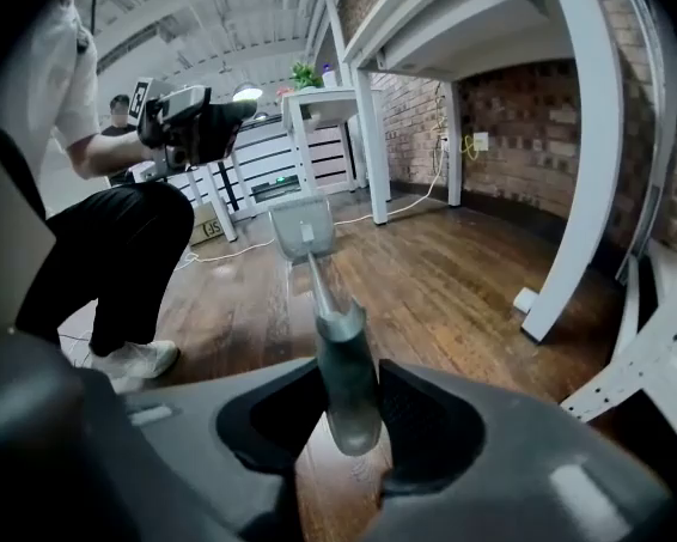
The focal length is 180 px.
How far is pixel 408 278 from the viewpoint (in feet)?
1.545

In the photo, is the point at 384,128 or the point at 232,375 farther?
the point at 384,128

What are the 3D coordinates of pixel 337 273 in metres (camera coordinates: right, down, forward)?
(-0.002, 0.008, 0.563)

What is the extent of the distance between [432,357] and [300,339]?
0.267 m

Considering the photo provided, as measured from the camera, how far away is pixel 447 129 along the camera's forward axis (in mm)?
703

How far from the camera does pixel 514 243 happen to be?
19.13 inches

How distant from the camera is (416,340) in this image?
1.027 ft

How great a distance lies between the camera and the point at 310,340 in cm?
37.1

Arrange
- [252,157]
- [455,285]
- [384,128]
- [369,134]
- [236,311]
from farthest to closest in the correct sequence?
1. [252,157]
2. [384,128]
3. [369,134]
4. [236,311]
5. [455,285]

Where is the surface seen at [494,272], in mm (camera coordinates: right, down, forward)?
(433, 4, 401)

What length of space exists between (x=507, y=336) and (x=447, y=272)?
236 millimetres

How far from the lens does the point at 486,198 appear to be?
712 mm

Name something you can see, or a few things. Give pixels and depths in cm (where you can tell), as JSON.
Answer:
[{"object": "grey handle grip", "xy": [345, 369]}, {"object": "pan", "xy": [302, 227], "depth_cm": 65.2}]

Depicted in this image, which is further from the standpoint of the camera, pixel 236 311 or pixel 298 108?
pixel 298 108

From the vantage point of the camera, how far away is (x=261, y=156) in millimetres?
1670

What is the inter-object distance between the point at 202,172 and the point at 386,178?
120.7 cm

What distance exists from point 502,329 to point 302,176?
6.670ft

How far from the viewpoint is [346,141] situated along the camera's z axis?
65.89 inches
